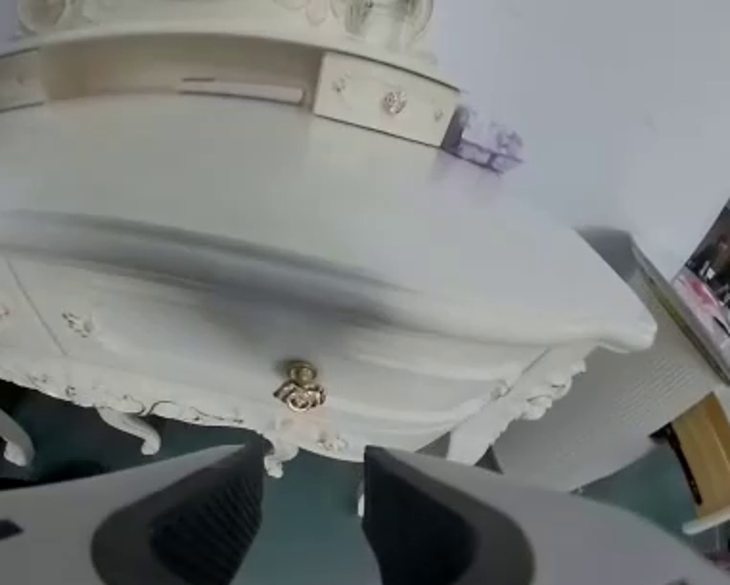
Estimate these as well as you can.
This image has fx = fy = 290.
What's the camera's distance to point (324, 123)? Roughly is fine. Tell me briefly.
Roughly 31 cm.
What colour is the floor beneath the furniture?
The floor is dark green or teal.
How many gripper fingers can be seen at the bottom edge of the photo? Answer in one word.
Two
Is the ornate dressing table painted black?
No, it's white or cream.
